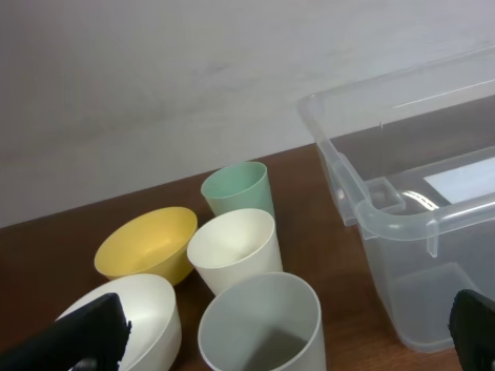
Sideways bump of the mint cup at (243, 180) with the gripper: trailing edge is left or right, camera view?
[A] left [B] right
B
Someone directly in front of the camera, looking back at it, wants to face the yellow bowl at (142, 248). Should they turn right or left?
[A] left [B] right
B
To measure how far the mint cup is from the gripper, holding the tape's zero end at the mint cup, which way would the tape run as seen from the camera, left or right?
[A] left [B] right
B
